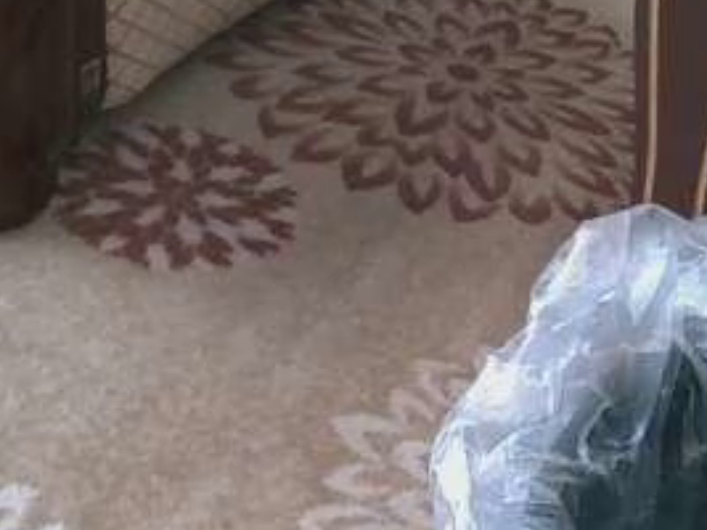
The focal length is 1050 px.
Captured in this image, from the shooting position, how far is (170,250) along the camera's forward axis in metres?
0.914

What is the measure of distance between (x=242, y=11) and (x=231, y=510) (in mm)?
610

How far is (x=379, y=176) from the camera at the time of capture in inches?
41.59

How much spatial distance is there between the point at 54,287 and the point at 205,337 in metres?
0.127

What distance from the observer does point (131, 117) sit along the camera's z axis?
3.474 feet

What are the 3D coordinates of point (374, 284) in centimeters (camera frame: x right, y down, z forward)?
(2.0, 1.9, 92.3)

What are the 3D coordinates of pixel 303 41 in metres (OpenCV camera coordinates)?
(-0.054, -0.251, 1.238)

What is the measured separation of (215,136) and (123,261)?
21.4 cm

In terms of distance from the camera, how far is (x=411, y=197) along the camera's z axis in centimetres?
103.8

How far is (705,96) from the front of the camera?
737 millimetres

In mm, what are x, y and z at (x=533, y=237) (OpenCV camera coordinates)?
(176, -26, 1019)

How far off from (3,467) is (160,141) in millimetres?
415

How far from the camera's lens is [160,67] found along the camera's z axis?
1.029 m

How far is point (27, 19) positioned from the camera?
2.611 feet

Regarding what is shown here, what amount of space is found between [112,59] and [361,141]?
10.52 inches

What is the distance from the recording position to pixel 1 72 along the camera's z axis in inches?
31.20

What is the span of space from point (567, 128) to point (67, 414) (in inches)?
26.64

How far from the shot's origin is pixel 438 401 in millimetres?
820
